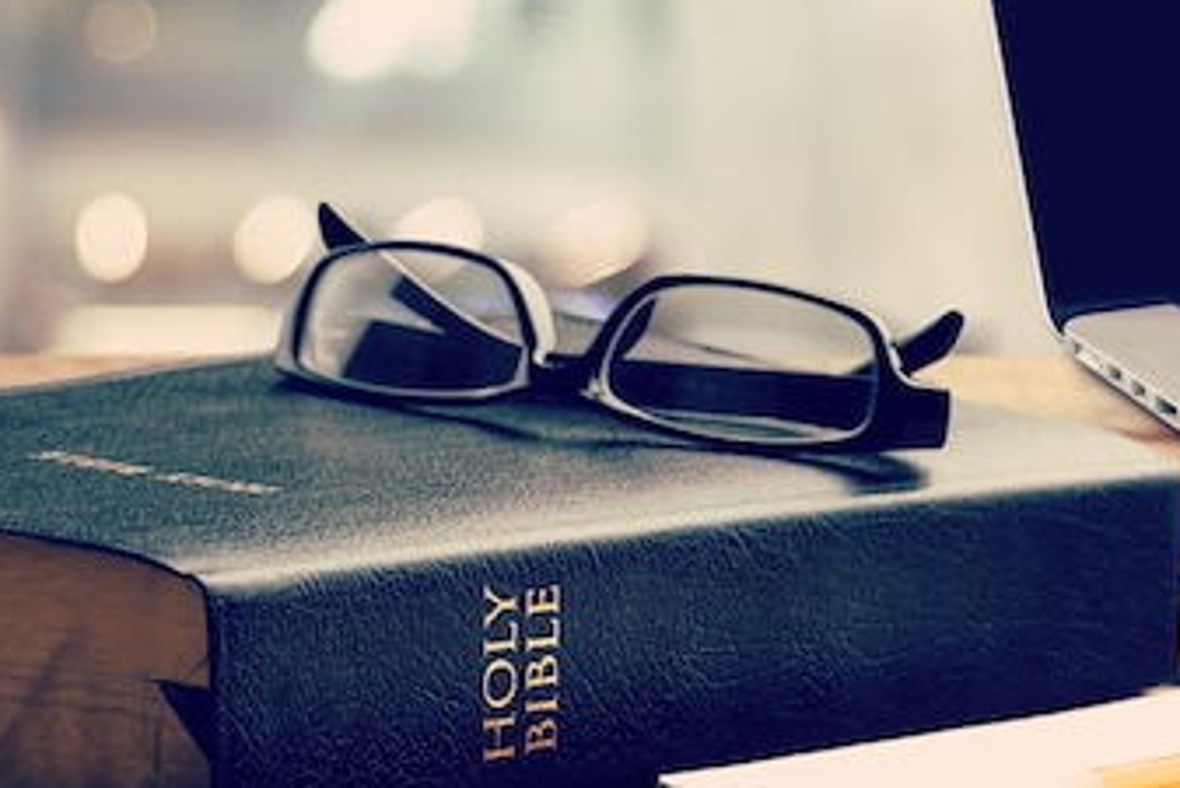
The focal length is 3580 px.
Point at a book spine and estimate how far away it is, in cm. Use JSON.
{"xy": [677, 649], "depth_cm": 61.6}
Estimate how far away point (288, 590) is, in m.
0.565
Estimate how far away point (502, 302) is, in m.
0.755
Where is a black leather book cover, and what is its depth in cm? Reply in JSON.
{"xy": [530, 572], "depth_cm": 59.6}
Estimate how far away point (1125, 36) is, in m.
0.787
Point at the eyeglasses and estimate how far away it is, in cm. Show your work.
Location: (611, 355)
Opposite edges: (295, 306), (947, 397)
Size in pixels = √((947 - 295)² + (397 - 306)²) = 658 px
Actual size ≈ 13.5 cm
Distance from the camera = focal length · actual size / size in pixels = 3580 · 13.5 / 658 = 73.4 cm
